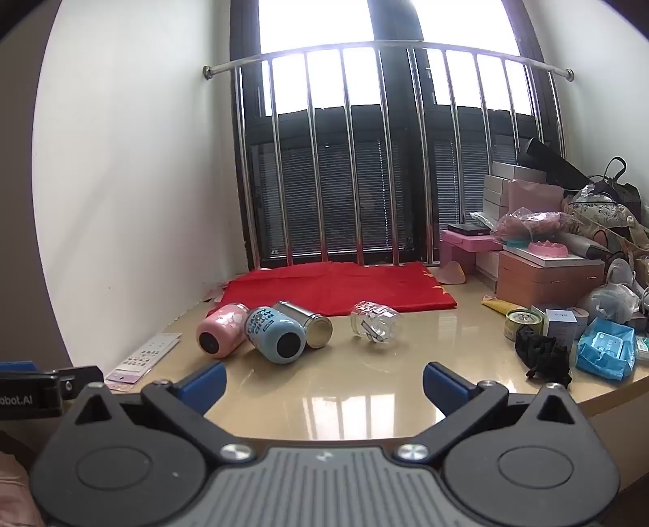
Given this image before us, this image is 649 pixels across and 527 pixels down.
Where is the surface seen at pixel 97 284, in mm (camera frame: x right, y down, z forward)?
(-468, -14, 487)

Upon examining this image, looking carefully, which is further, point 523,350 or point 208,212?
point 208,212

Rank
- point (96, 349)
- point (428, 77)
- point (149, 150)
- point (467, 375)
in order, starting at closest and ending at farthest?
point (467, 375), point (96, 349), point (149, 150), point (428, 77)

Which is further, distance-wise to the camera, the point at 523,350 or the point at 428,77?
the point at 428,77

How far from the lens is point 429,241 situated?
1073 mm

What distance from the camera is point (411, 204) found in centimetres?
110.8

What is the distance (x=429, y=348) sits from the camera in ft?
1.717

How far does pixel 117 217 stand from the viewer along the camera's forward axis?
54.5 cm

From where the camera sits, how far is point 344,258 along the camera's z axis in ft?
3.758

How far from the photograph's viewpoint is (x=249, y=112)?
3.321 feet

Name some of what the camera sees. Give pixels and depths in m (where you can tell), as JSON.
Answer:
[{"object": "steel cup", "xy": [306, 320], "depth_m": 0.551}, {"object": "blue printed cup", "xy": [276, 335], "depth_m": 0.489}, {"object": "pink cup", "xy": [221, 329], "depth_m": 0.524}, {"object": "glossy beige table", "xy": [345, 389], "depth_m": 0.435}, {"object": "red cloth", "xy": [337, 288], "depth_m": 0.834}, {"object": "clear glass cup", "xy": [375, 322]}]

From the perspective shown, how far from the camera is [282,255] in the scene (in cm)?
120.6

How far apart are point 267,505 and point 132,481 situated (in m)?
0.025

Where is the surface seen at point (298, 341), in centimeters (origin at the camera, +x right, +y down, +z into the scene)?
(-4.9, 8.5, 51.1)

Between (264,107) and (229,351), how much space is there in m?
0.972

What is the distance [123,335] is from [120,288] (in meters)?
0.106

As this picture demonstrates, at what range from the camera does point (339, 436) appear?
0.342 metres

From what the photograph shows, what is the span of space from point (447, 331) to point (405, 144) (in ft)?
2.537
